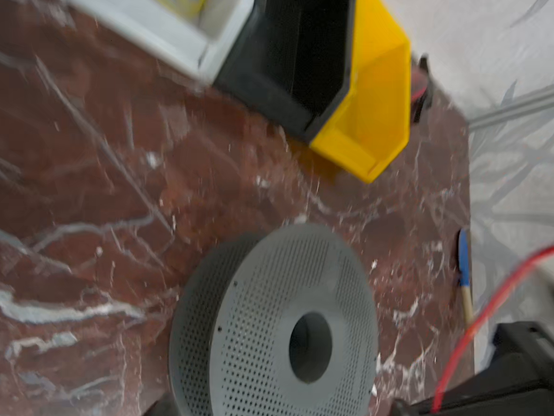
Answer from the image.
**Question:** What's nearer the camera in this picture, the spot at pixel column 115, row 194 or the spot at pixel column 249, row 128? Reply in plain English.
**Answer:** The spot at pixel column 115, row 194 sits closer.

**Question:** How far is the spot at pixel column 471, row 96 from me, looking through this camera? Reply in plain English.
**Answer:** Depth: 798 mm.

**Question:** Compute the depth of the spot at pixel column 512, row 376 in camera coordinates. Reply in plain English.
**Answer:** 169 mm or so.

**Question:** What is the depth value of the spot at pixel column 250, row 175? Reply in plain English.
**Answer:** Approximately 331 mm.

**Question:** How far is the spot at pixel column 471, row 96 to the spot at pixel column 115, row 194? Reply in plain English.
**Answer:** Roughly 852 mm.

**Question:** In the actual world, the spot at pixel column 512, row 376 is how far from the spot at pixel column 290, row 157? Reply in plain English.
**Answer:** I'd say 274 mm.

